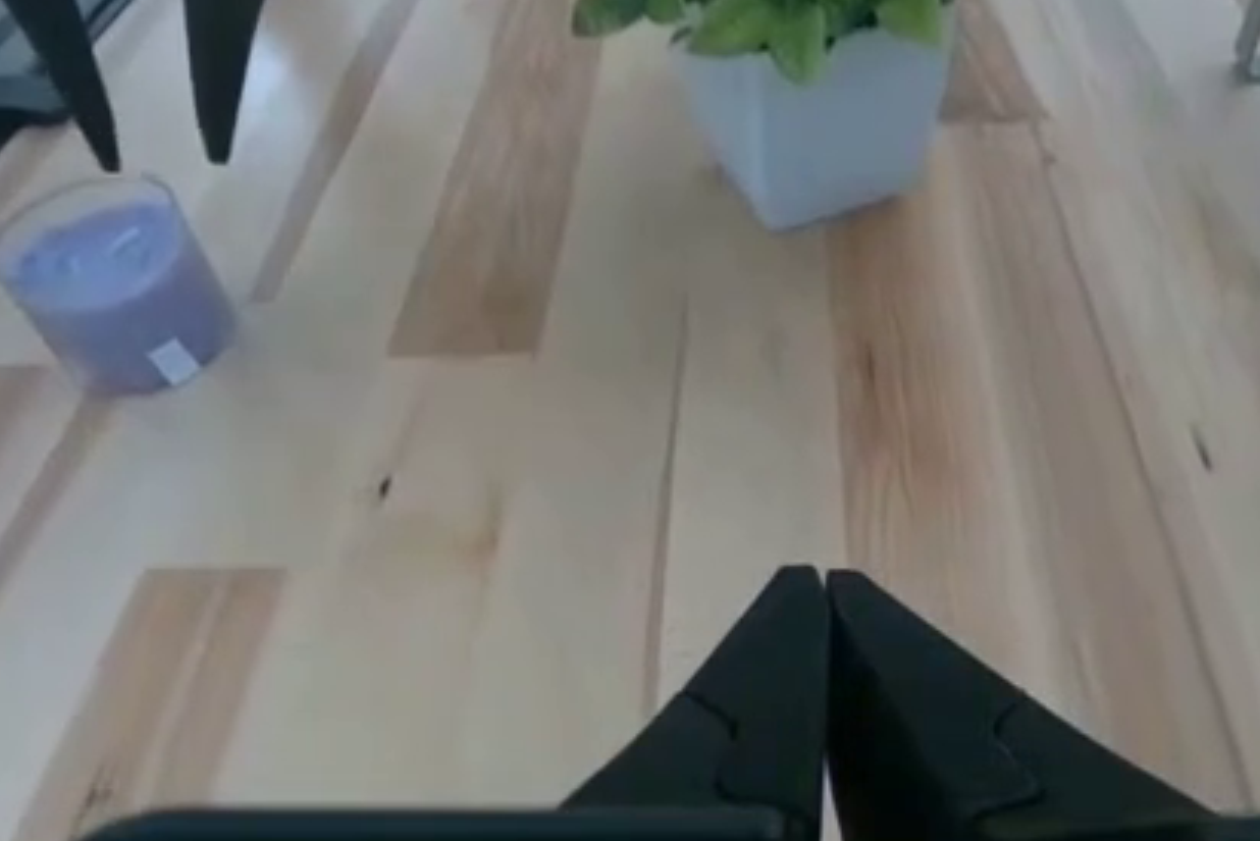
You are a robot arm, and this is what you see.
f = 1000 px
Looking at the picture, what's the actual width of the jar at 114,282?
4.9 centimetres
What distance separates the jar at 114,282 from the camera?
27.5 centimetres
what length is the jar at 114,282
7.0 centimetres
